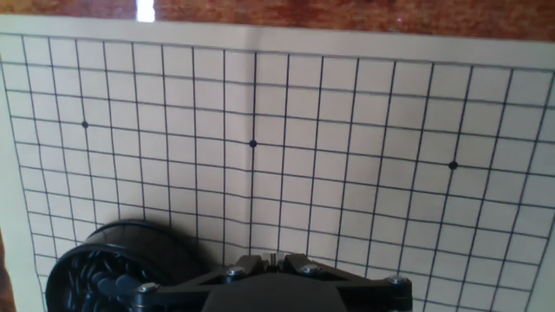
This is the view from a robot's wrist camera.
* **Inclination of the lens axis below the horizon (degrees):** 68 deg
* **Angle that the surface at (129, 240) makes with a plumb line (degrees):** 5 deg
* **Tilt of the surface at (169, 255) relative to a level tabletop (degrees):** 85 deg
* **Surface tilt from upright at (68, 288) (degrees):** 82 deg
